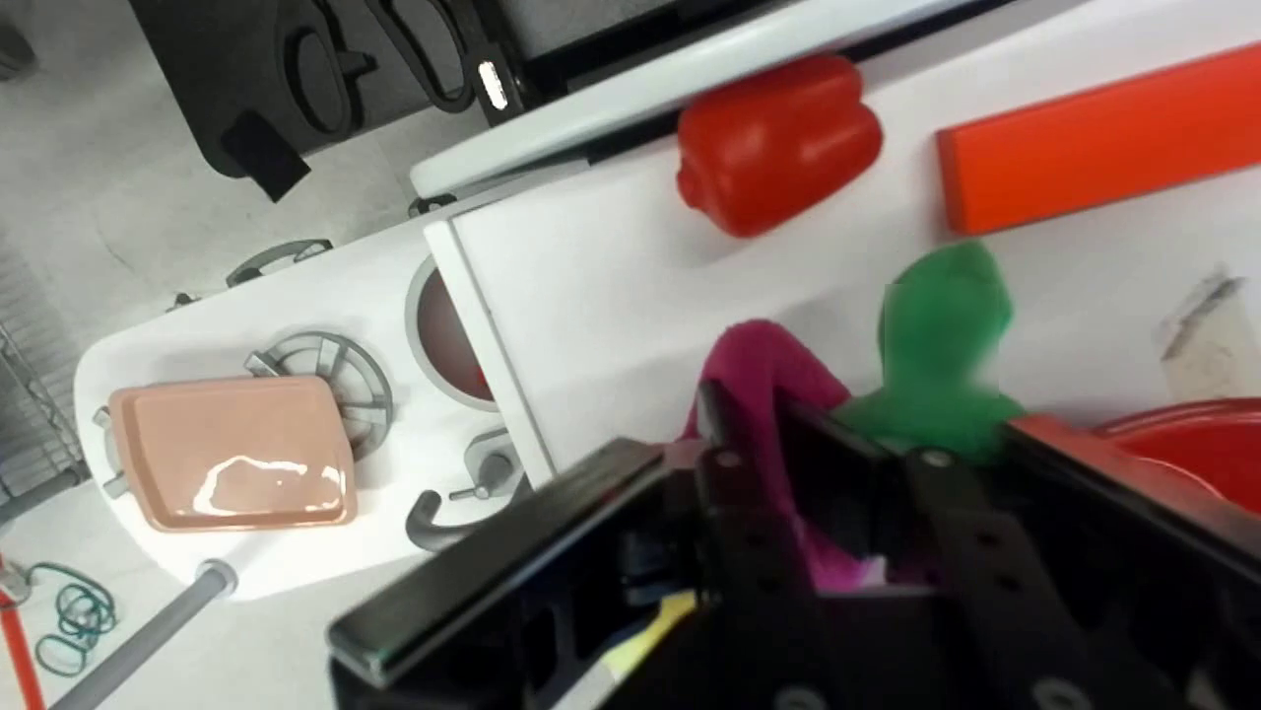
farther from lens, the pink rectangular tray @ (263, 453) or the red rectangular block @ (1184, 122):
the pink rectangular tray
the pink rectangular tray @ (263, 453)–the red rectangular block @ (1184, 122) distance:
70.8 cm
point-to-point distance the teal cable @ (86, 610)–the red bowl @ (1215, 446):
172.5 cm
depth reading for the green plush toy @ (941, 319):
15.5 cm
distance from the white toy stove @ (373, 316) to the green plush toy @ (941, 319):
57.3 cm
